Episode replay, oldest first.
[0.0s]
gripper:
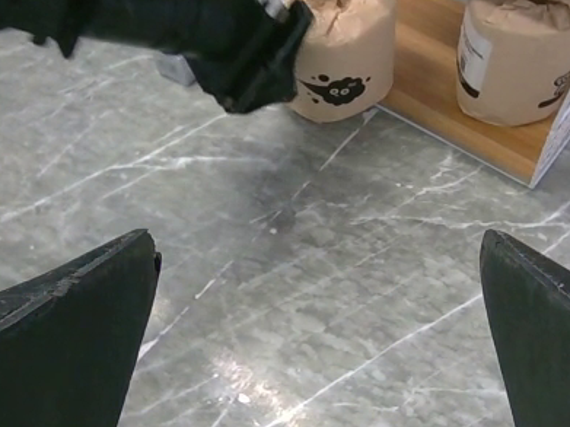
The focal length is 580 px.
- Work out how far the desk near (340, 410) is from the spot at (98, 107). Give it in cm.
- 39.3 cm
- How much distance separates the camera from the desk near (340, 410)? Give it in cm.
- 41.4 cm
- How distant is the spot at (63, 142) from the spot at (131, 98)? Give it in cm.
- 8.2 cm
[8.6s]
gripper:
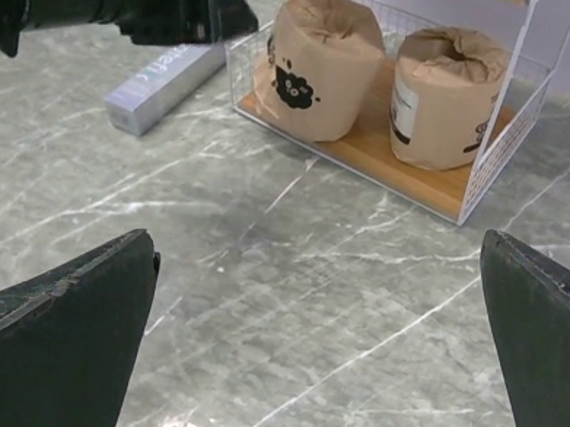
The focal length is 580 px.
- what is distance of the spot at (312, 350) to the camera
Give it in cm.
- 48.4 cm
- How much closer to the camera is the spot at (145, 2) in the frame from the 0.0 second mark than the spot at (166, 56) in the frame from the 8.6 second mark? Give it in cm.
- 35.4 cm
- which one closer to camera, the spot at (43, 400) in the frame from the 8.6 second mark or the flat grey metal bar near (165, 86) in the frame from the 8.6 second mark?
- The spot at (43, 400) in the frame from the 8.6 second mark
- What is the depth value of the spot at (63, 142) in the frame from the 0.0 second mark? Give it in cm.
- 58.4 cm
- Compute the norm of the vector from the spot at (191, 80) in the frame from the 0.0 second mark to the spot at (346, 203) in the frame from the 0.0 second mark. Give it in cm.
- 22.8 cm
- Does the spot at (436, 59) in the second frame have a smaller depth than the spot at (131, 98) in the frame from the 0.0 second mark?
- Yep
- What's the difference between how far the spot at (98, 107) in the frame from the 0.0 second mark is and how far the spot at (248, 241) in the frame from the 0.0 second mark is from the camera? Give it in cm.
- 10.8 cm
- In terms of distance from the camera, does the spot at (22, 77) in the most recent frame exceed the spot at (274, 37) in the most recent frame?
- Yep
